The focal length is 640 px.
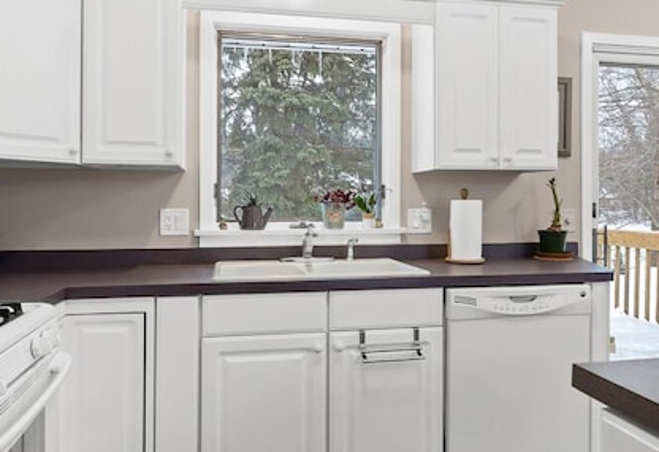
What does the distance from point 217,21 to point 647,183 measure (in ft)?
7.60

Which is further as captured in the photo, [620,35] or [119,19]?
[620,35]

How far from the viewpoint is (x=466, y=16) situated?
112 inches

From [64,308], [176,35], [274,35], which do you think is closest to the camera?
[64,308]

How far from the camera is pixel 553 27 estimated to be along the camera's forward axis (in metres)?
2.92

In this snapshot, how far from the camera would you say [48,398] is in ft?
4.99

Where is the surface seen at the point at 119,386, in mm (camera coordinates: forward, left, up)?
(2217, 715, -548)

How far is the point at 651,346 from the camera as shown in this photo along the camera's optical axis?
337cm

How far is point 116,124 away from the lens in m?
2.55

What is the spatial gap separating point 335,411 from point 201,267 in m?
0.87

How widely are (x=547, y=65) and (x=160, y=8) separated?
168cm

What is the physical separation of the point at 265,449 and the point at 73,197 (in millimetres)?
1369

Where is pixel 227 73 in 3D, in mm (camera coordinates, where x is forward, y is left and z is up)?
(3043, 469, 700)

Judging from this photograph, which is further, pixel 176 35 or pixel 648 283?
pixel 648 283

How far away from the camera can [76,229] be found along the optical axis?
9.27 feet

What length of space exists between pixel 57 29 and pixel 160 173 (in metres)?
0.70

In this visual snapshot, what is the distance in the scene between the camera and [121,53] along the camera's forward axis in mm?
2544

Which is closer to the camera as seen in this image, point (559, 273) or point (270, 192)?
point (559, 273)

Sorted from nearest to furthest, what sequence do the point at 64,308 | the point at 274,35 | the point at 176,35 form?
the point at 64,308 < the point at 176,35 < the point at 274,35

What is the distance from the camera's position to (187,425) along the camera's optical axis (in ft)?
7.38

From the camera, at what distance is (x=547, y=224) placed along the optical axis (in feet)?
10.5

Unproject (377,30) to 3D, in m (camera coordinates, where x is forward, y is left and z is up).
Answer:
(3.09, -0.23, 0.92)

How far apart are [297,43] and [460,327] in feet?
5.14
